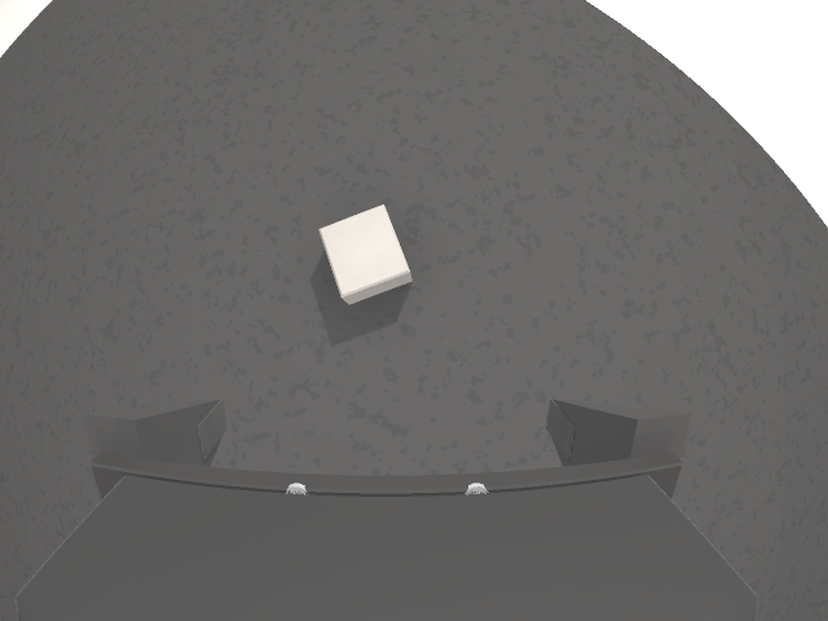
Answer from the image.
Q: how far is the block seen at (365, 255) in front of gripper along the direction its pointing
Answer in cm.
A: 9.0
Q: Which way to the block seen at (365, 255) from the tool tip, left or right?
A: left
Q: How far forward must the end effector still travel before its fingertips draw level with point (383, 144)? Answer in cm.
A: 13.6
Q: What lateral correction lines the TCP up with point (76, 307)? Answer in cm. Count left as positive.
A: +21.8
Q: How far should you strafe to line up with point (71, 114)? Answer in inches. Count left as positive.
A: +11.0
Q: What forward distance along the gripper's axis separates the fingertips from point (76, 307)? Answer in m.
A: 0.126
